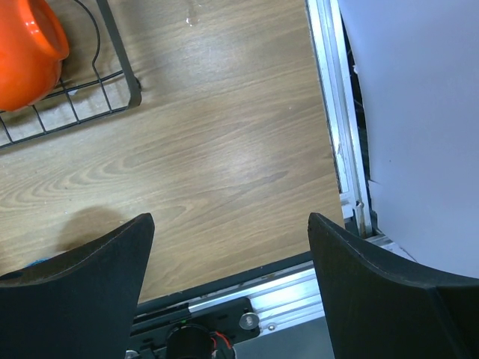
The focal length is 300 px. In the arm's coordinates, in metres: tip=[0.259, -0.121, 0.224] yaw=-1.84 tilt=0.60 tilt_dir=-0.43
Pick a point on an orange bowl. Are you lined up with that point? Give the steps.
Orange bowl: pixel (34, 44)
Where the gripper would land if lowered vertically: (216, 148)
Offset right in the picture ~ -0.140 m
Offset up in the picture ~ 0.100 m
Picture right, in the arm's axes = (cos(yaw), sin(yaw)) = (cos(-1.84), sin(-1.84)) = (-0.266, -0.964)
Picture up, in the arm's axes = (-sin(yaw), cos(yaw)) = (0.964, -0.266)
Move = offset right * picture right + offset up * picture up = -0.140 * (-0.266, -0.964) + 0.100 * (0.964, -0.266) = (0.134, 0.108) m
Target = tip + move = (0.259, -0.121) + (0.134, 0.108) = (0.393, -0.013) m
Length of the move = sqrt(0.134**2 + 0.108**2) = 0.172 m
Lined up (within 0.02 m)? 0.172 >= 0.02, so no
